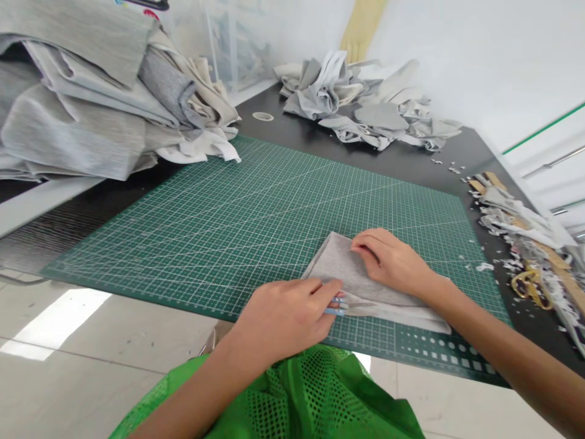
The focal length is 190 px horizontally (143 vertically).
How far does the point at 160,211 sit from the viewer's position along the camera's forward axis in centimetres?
29.1

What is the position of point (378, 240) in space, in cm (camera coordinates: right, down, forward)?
(11.8, 3.8, 24.9)

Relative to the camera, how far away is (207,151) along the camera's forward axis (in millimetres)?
394

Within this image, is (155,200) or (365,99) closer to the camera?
(155,200)

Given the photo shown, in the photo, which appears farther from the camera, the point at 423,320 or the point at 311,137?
the point at 311,137

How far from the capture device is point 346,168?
0.446 metres

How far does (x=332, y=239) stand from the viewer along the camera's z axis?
29.0 cm

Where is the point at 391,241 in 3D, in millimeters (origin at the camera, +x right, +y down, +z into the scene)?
(137, 40, 248)

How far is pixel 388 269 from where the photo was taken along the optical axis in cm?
23.2

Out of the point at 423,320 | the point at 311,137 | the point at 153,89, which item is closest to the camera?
the point at 423,320

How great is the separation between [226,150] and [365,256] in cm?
36.0

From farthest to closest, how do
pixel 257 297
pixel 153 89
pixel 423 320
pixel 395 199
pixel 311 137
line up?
pixel 311 137
pixel 395 199
pixel 153 89
pixel 423 320
pixel 257 297

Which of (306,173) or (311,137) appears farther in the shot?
(311,137)

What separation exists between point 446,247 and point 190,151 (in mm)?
539

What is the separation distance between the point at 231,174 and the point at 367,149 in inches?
16.84

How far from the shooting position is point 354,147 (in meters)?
0.550

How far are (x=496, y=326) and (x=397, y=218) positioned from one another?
235 millimetres

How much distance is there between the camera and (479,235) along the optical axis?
407 millimetres

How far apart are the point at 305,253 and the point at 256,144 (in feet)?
1.170

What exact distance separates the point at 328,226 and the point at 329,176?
0.172 m

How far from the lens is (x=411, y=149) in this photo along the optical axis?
0.615 m

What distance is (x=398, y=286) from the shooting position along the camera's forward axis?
23.4 centimetres

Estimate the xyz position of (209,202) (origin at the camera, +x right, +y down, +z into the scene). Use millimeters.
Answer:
(-136, -38, 317)
